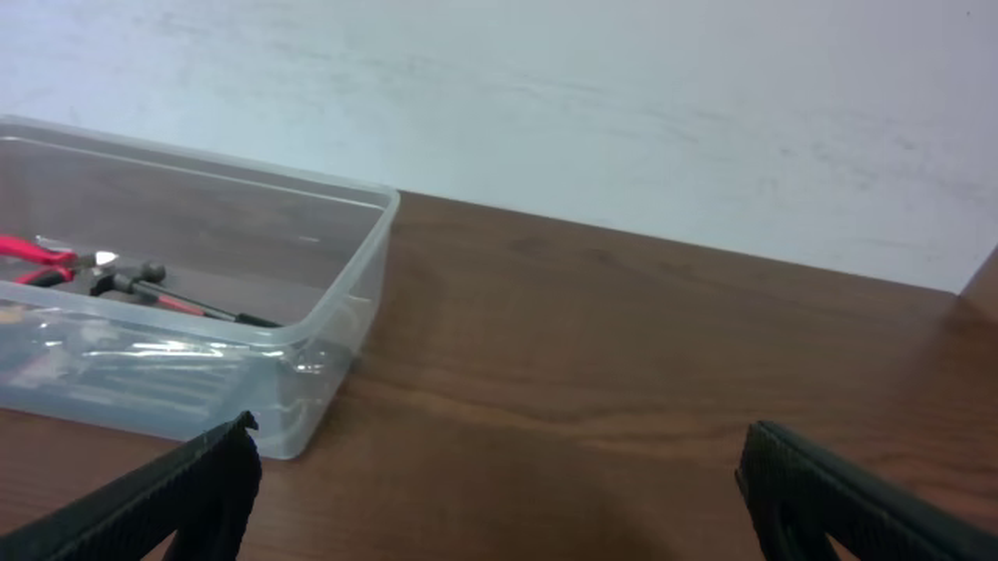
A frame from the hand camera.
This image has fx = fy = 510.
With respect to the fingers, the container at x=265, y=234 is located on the left.
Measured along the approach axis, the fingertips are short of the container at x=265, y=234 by 310 mm.
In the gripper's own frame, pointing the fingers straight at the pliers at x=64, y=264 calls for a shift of 308 mm left and 67 mm down.
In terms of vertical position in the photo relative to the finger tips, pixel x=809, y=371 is further up.
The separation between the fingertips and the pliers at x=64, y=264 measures 405 mm.
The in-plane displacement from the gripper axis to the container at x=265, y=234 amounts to 186 mm left and 65 mm down.
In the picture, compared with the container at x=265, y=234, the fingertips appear lower.
